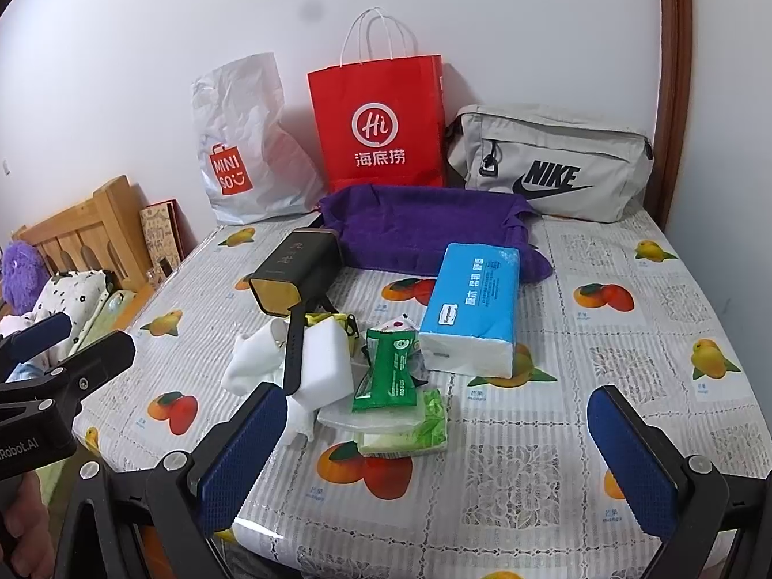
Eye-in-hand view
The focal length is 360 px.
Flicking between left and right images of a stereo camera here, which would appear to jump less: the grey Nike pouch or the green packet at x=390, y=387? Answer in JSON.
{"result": "the grey Nike pouch"}
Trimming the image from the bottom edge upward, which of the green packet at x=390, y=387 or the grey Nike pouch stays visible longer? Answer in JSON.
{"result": "the grey Nike pouch"}
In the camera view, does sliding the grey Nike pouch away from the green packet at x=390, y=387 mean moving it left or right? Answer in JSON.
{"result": "right"}
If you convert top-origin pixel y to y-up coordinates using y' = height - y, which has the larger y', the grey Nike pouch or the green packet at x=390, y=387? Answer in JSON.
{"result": "the grey Nike pouch"}
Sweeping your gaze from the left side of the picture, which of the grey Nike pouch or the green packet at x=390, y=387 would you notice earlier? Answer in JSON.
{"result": "the green packet"}
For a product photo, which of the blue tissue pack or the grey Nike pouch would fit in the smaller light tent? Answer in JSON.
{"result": "the blue tissue pack"}
